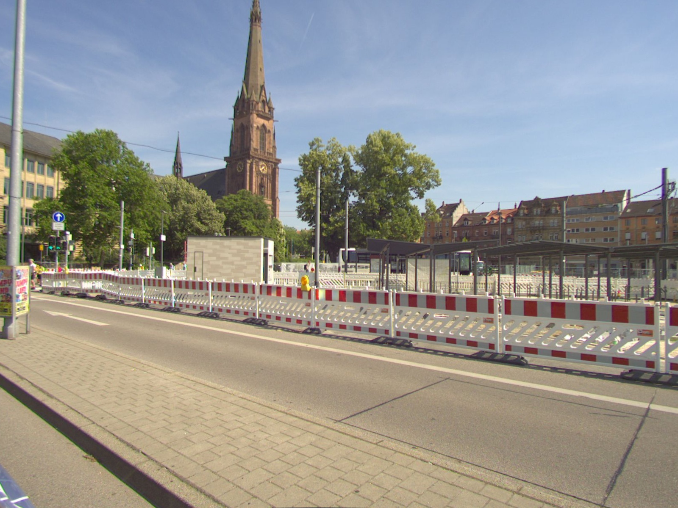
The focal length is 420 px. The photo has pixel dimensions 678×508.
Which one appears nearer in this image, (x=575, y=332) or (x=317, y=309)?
(x=575, y=332)

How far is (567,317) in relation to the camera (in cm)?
675

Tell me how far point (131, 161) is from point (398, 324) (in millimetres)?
61197

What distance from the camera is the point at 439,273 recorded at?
24.4 metres

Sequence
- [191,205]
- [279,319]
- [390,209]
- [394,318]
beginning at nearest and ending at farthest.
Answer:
[279,319], [394,318], [390,209], [191,205]

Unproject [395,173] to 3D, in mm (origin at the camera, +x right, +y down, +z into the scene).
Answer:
(8043, -11112, 60218)

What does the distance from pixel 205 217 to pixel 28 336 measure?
65508mm

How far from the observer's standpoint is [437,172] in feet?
190

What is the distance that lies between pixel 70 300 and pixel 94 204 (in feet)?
144

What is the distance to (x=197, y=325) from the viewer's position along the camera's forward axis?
10.7 m

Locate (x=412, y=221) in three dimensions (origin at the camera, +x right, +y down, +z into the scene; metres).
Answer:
(10.08, -4.41, 58.91)

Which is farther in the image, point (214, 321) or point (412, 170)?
point (412, 170)

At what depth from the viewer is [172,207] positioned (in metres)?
70.9

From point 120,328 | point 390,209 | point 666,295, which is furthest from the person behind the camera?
point 390,209

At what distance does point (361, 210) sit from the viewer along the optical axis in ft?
187

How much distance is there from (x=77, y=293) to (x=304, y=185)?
41710 millimetres

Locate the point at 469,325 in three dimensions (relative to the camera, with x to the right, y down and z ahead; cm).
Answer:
(402, 215, 1325)

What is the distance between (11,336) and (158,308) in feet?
26.1

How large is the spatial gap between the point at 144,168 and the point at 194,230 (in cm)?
1190

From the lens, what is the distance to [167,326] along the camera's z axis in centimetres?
1021

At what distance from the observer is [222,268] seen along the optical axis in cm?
2000

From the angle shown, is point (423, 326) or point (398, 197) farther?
point (398, 197)

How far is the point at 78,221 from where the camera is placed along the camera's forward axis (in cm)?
5728
